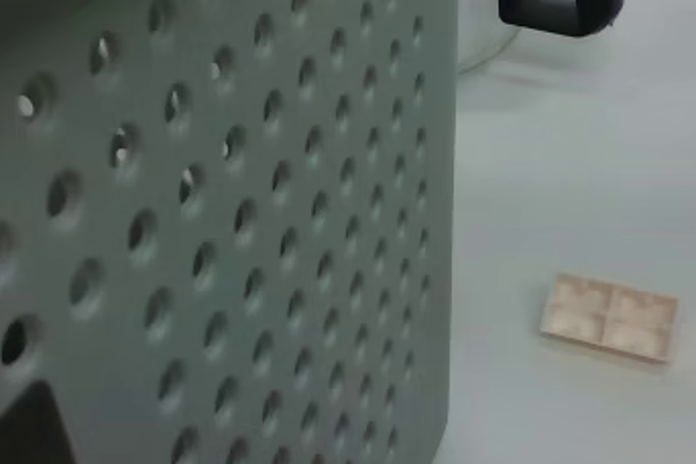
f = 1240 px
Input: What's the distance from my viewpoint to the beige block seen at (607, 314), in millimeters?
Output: 303
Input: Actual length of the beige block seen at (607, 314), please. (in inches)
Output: 1.2
